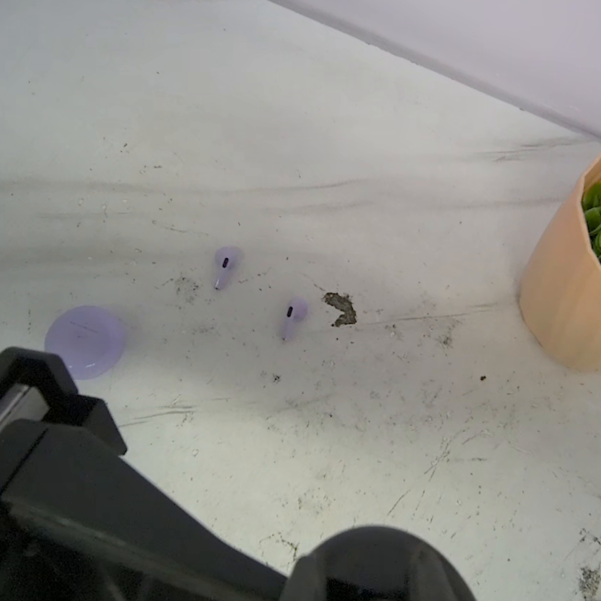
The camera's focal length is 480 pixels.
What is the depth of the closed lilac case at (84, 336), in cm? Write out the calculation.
Actual span ≈ 4.9 cm
Opposite edges: (61, 314), (113, 365)
Span in pixels = √((113 - 61)² + (365 - 314)²) = 73 px
Depth = focal length × actual span / span in pixels = 480 × 4.9 / 73 = 32.2 cm
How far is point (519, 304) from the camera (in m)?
0.404
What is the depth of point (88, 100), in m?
0.431
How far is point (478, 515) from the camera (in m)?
0.340
